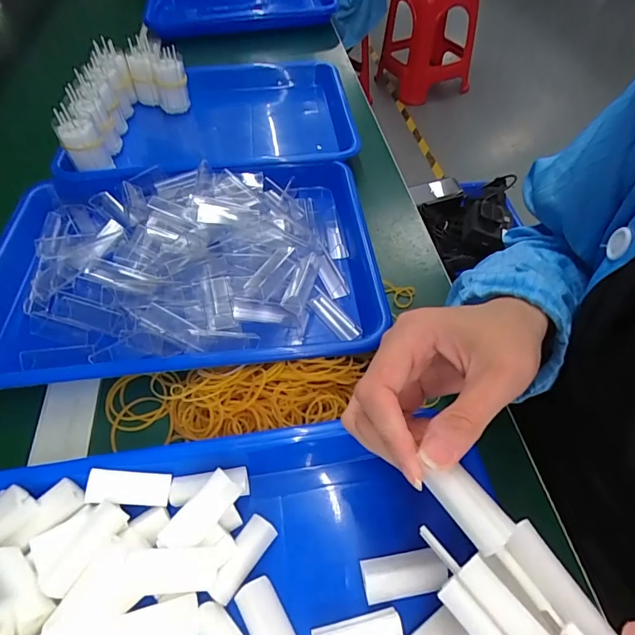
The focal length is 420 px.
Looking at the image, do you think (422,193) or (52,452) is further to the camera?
(422,193)

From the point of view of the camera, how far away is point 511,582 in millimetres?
161

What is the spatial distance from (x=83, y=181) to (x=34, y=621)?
0.372 metres

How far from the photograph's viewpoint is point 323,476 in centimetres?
27.2

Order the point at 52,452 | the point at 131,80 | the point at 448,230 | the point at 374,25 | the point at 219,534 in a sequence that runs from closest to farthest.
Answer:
the point at 219,534, the point at 52,452, the point at 131,80, the point at 448,230, the point at 374,25

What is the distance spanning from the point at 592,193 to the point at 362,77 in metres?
2.038

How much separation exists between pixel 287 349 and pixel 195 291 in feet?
0.305

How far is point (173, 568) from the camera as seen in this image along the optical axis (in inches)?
8.52

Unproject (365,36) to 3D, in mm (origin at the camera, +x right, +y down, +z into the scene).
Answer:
(213, -1259, 1883)

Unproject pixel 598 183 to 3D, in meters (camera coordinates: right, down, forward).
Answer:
(0.186, -0.089, 0.278)

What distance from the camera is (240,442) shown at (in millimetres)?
262

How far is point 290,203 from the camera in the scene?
40.7 centimetres

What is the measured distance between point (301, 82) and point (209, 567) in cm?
58.9

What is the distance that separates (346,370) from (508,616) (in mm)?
168

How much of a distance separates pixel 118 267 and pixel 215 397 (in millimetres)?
151

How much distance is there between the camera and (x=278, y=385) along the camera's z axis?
0.292 metres

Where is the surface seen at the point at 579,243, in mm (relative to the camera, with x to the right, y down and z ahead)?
(193, -54, 309)

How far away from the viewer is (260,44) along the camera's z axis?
0.664 m

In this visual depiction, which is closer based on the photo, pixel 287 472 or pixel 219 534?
pixel 219 534

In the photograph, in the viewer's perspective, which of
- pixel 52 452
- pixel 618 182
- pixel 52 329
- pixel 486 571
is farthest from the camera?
pixel 52 329

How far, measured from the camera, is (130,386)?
32.0 centimetres

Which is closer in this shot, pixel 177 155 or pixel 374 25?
pixel 177 155

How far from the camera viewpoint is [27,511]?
23.3 cm
